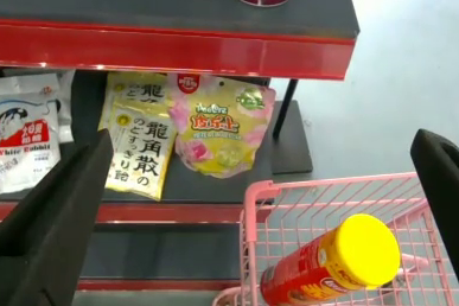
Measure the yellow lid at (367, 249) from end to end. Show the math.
Real size ≈ 6.5 cm
Opposite edges: (345, 222), (391, 279)
Size in pixels = sqrt((391 - 345)^2 + (279 - 222)^2) = 73 px
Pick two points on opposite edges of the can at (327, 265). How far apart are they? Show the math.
Real size ≈ 6.2 cm
Opposite edges: (312, 240), (344, 294)
Size in pixels = sqrt((344 - 312)^2 + (294 - 240)^2) = 63 px
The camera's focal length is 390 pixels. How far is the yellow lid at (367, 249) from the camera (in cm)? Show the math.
Depth = focal length * real size / size in pixels = 390 * 6.5 / 73 = 34.7 cm
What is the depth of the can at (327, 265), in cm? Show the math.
Depth = focal length * real size / size in pixels = 390 * 6.2 / 63 = 38.4 cm
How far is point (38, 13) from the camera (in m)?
0.321
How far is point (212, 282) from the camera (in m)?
1.031
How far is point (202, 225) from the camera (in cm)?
108.0
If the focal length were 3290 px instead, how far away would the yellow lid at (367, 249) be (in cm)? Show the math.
Depth = focal length * real size / size in pixels = 3290 * 6.5 / 73 = 292.9 cm
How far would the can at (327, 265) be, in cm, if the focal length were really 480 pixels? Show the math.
Depth = focal length * real size / size in pixels = 480 * 6.2 / 63 = 47.2 cm
